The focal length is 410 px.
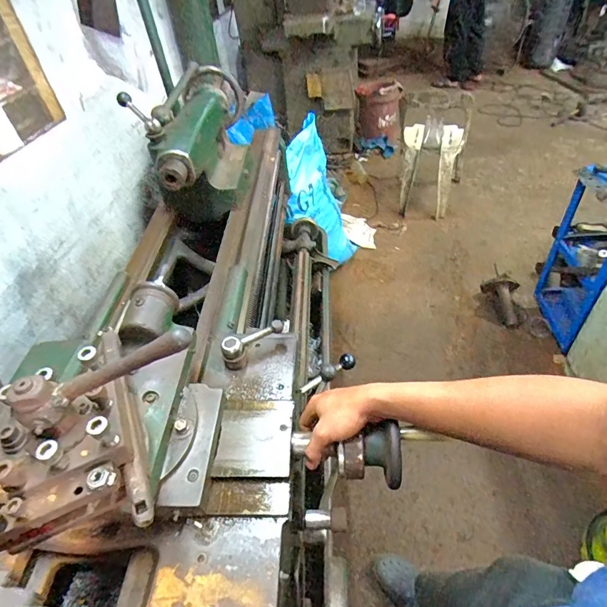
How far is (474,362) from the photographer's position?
5.506ft

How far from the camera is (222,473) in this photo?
1.697 ft

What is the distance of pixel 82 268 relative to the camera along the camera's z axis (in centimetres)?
183.9

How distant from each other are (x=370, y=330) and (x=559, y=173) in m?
1.211

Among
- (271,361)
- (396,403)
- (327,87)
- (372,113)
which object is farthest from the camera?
(372,113)

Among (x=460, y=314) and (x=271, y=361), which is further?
(x=460, y=314)

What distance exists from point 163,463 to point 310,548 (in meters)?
0.346

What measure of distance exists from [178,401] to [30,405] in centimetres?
20.5

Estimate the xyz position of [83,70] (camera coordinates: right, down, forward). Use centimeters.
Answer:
(-87.2, -92.3, 161.4)

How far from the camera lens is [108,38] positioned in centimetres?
93.7

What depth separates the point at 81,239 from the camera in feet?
5.914

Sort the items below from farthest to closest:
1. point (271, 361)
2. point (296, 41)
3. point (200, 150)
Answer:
point (296, 41)
point (200, 150)
point (271, 361)

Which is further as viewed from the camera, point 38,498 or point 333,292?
point 333,292

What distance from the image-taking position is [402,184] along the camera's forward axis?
2.348 metres

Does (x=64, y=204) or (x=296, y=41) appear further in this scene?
(x=296, y=41)

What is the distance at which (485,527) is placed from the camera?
1.238 metres

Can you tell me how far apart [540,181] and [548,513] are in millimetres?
1497

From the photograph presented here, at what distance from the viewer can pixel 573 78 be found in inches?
88.90

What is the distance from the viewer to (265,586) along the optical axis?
446 mm

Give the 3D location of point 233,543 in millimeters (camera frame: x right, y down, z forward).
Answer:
(-82, 283, 480)

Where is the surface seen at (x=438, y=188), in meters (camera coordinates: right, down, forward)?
(0.729, -0.621, 2.210)

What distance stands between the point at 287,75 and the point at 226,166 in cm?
169.6

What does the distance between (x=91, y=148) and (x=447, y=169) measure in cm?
173.7
